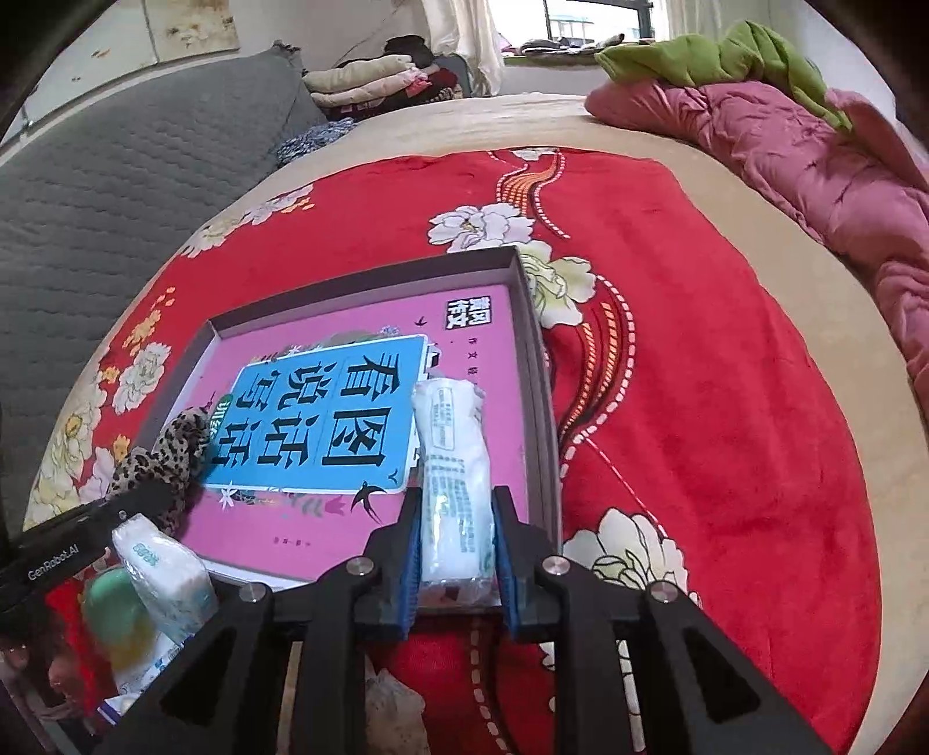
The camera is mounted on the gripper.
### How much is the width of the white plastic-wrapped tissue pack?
2.0cm

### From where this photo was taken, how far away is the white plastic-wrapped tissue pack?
10.3cm

